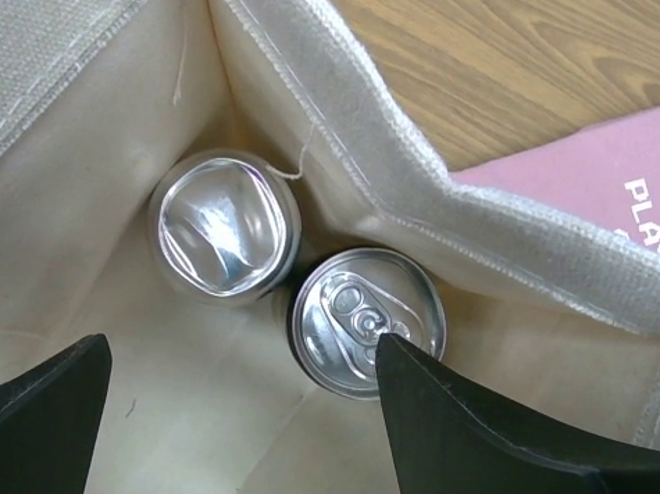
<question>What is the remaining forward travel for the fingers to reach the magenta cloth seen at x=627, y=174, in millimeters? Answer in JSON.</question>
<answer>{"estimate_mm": 172}</answer>
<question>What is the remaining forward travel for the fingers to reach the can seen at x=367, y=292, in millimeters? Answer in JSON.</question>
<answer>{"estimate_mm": 37}</answer>
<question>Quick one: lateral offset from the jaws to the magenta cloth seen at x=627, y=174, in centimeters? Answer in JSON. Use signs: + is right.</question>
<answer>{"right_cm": 22.7}</answer>
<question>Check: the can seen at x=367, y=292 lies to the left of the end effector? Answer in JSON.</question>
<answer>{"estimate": false}</answer>
